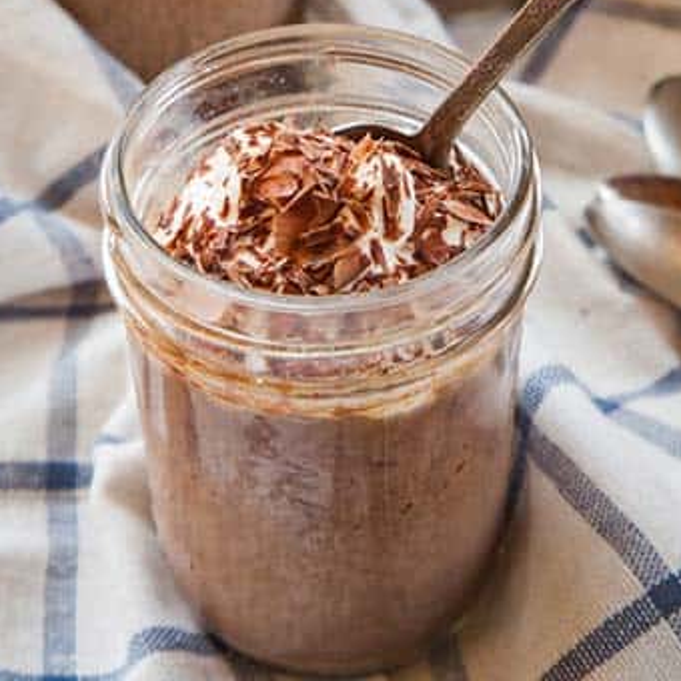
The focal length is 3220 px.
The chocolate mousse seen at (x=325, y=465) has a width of 0.062 m.
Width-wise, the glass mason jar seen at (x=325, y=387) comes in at 0.065 m.
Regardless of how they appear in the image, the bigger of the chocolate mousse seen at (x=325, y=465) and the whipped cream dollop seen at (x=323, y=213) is the chocolate mousse.
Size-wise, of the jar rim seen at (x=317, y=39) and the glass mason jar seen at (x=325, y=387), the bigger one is the glass mason jar.
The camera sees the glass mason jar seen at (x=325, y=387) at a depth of 0.525 m.
